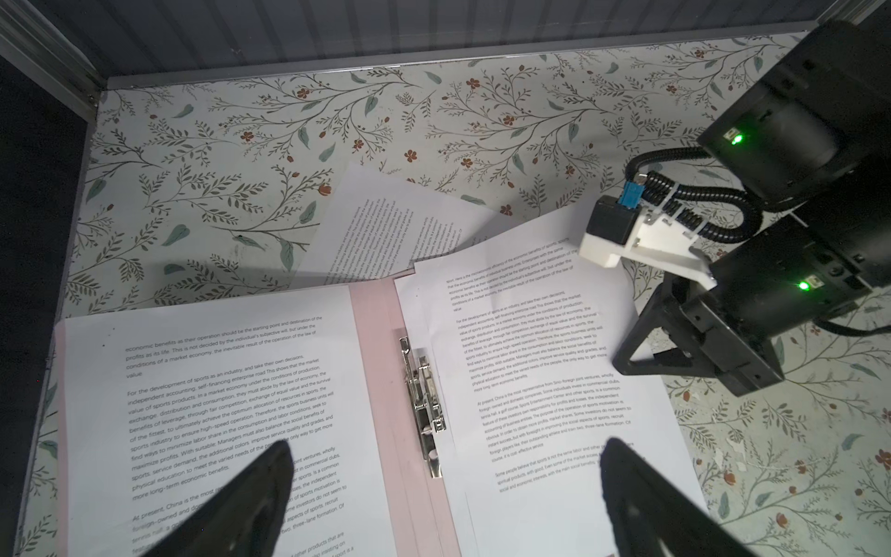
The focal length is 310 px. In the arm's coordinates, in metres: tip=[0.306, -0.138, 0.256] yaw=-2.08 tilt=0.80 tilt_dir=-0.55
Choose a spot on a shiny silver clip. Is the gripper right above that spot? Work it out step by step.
Shiny silver clip: pixel (419, 376)
Going straight down, the gripper lands at: (433, 415)
Offset right in the picture ≈ -0.015 m
Offset up in the picture ≈ 0.036 m
Picture right, in the arm's axes = (cos(yaw), sin(yaw)) = (cos(-2.08), sin(-2.08)) = (-0.487, -0.873)
Picture up, in the arm's axes = (-sin(yaw), cos(yaw)) = (0.873, -0.487)
Move = offset right * picture right + offset up * picture up = -0.015 * (-0.487, -0.873) + 0.036 * (0.873, -0.487) = (0.039, -0.004) m
Goal = tip + move = (0.306, -0.138) + (0.039, -0.004) = (0.345, -0.142) m
Length of the move = sqrt(0.039^2 + (-0.004)^2) = 0.039 m
Lined up (within 0.02 m)? 0.039 >= 0.02, so no
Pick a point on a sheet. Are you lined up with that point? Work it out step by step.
Sheet: pixel (391, 223)
Going straight down, the gripper lands at: (433, 415)
Offset right in the picture ≈ -0.053 m
Offset up in the picture ≈ 0.204 m
Picture right, in the arm's axes = (cos(yaw), sin(yaw)) = (cos(-2.08), sin(-2.08)) = (-0.487, -0.873)
Picture up, in the arm's axes = (-sin(yaw), cos(yaw)) = (0.873, -0.487)
Move = offset right * picture right + offset up * picture up = -0.053 * (-0.487, -0.873) + 0.204 * (0.873, -0.487) = (0.204, -0.053) m
Goal = tip + move = (0.306, -0.138) + (0.204, -0.053) = (0.510, -0.191) m
Length of the move = sqrt(0.204^2 + (-0.053)^2) = 0.211 m
Lined up (within 0.02 m)? 0.211 >= 0.02, so no
